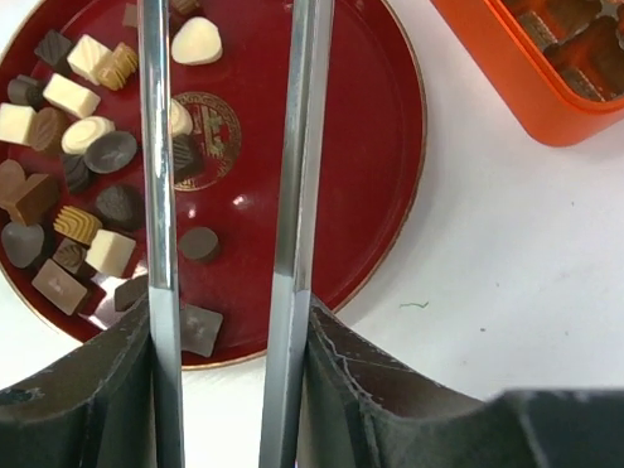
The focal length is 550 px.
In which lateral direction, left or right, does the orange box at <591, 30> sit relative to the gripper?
right

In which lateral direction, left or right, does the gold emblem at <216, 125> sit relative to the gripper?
left

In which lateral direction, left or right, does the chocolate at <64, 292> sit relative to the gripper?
left

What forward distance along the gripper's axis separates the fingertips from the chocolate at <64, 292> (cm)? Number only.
11.2

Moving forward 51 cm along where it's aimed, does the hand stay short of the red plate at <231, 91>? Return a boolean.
false

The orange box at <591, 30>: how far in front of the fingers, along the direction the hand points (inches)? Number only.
7.4

